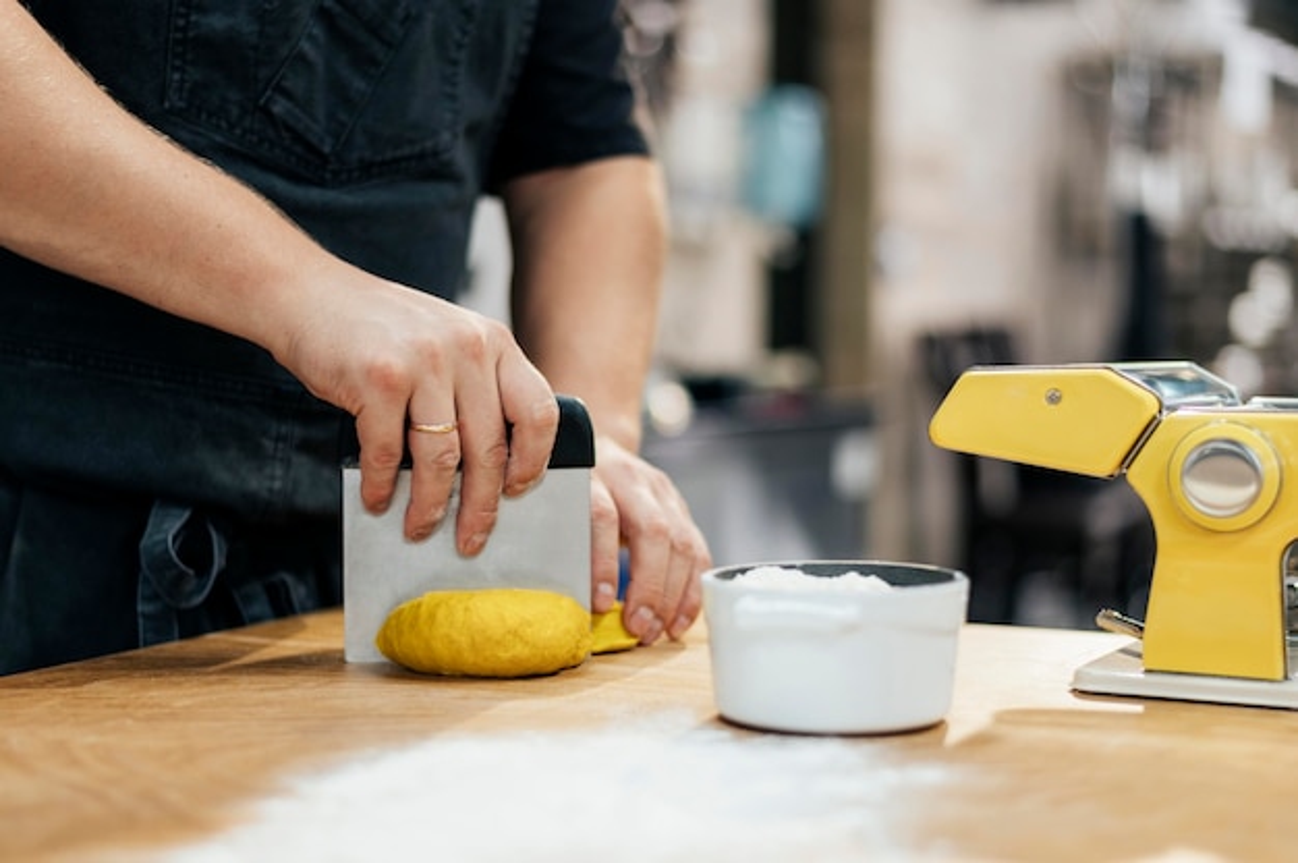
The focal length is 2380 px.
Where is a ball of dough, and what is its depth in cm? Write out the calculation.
Position in the image: (488, 633)
Opposite edges: (378, 635), (589, 631)
Size in pixels = sqrt((589 - 378)^2 + (635 - 631)^2) = 211 px
Physical size ≈ 11.1 cm
Depth = focal length * physical size / size in pixels = 2380 * 11.1 / 211 = 125.2 cm
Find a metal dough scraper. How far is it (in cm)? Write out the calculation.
Position in the image: (504, 561)
Opposite edges: (343, 592), (589, 496)
Size in pixels = sqrt((589 - 343)^2 + (592 - 496)^2) = 264 px
Physical size ≈ 14.5 cm
Depth = focal length * physical size / size in pixels = 2380 * 14.5 / 264 = 130.7 cm
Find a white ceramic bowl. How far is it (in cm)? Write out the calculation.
Position in the image: (834, 648)
Opposite edges: (712, 650), (956, 642)
Size in pixels = sqrt((956 - 712)^2 + (650 - 642)^2) = 244 px
Physical size ≈ 11.5 cm
Depth = focal length * physical size / size in pixels = 2380 * 11.5 / 244 = 112.2 cm
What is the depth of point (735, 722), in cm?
114.4
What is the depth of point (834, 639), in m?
1.116
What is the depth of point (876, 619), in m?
1.117
